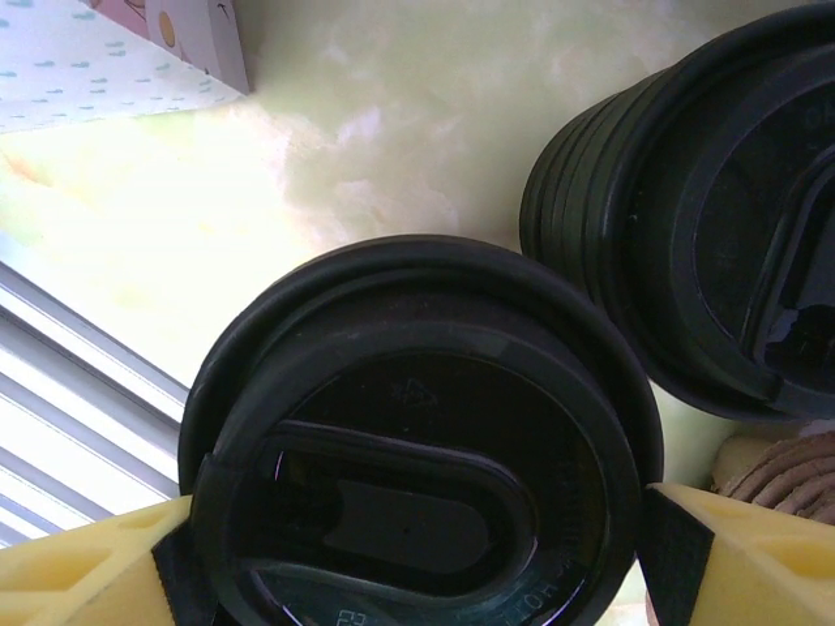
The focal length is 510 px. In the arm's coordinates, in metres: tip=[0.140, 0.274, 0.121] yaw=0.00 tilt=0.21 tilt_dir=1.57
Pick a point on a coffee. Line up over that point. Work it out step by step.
Coffee: at (418, 445)
Spot straight below the gripper: (430, 512)
Error right in the picture: about -0.002 m
Error up in the picture: about 0.019 m
Picture right, in the arm's axes = (cos(yaw), sin(yaw)) = (cos(0.00), sin(0.00)) = (1.000, 0.000)
Picture up, in the arm's axes = (-sin(yaw), cos(yaw)) = (0.000, 1.000)
Move = error right * picture right + error up * picture up = -0.002 * (1.000, 0.000) + 0.019 * (0.000, 1.000) = (-0.002, 0.019) m
New position = tip + move = (0.140, 0.274) + (-0.002, 0.019) = (0.138, 0.293) m
Length of the move = sqrt((-0.002)^2 + 0.019^2) = 0.019 m
Lined up already (within 0.02 m)? 0.019 < 0.02, so yes
